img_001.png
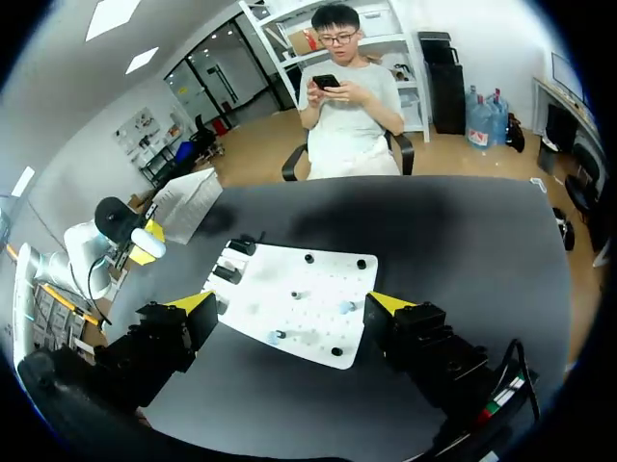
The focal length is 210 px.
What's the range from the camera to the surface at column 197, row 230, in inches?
20.5 inches.
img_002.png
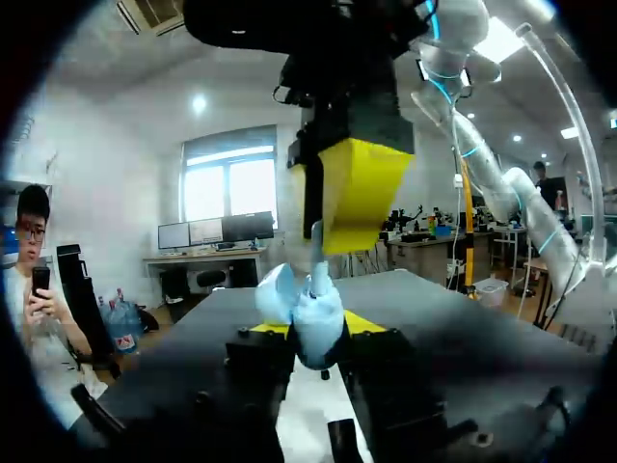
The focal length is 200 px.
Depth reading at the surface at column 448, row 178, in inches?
108.8 inches.
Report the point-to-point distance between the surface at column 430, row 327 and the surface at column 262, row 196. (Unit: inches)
109.8 inches.
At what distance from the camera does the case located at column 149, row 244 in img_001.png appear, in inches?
8.1 inches.
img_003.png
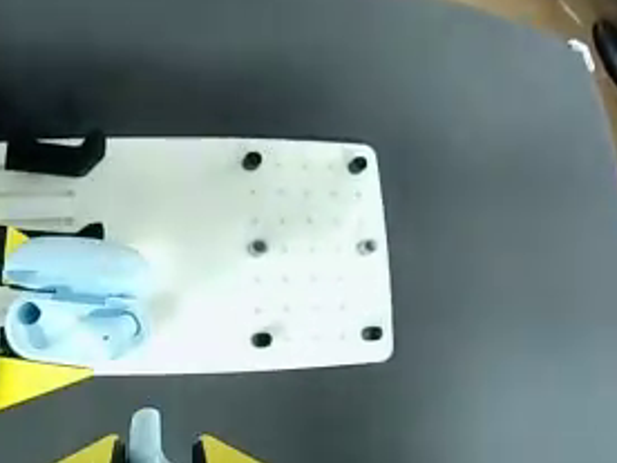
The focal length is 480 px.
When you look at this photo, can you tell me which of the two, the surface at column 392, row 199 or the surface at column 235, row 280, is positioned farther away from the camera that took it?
The surface at column 392, row 199.
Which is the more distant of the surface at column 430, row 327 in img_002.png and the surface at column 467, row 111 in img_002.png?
The surface at column 467, row 111 in img_002.png.
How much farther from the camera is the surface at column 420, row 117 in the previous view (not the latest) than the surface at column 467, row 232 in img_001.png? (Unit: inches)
96.7 inches.
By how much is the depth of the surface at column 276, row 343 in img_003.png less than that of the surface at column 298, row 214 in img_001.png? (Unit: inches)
3.7 inches.
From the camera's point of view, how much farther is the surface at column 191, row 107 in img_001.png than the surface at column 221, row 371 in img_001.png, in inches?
147.8 inches.
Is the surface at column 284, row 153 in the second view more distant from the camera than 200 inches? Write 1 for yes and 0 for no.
0
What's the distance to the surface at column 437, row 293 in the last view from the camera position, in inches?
14.3 inches.
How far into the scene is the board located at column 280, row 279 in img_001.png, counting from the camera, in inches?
12.1 inches.
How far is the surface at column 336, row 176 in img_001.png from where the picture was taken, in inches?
32.4 inches.
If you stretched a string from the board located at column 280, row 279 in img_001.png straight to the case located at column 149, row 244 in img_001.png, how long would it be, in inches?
7.8 inches.
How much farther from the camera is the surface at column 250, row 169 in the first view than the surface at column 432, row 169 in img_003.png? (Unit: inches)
78.9 inches.
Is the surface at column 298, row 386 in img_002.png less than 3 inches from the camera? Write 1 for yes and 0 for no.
0
